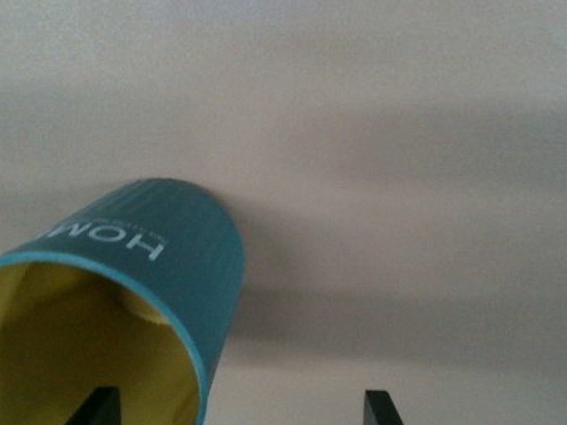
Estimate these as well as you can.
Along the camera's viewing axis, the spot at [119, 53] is 20.2 cm out.
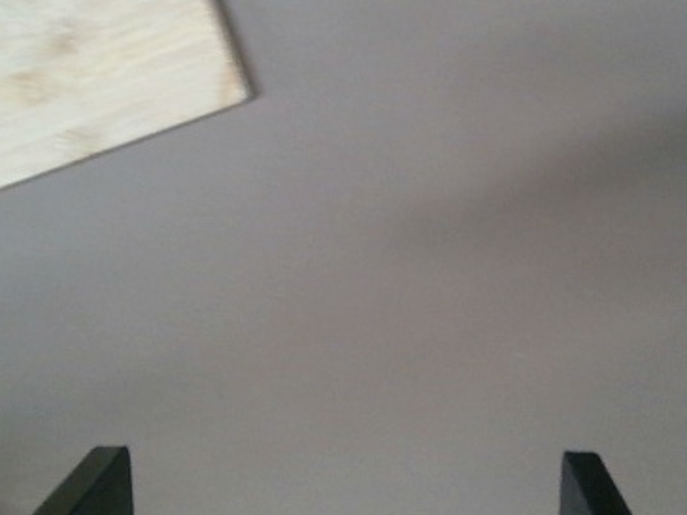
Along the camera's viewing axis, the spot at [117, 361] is 48.4 cm out.
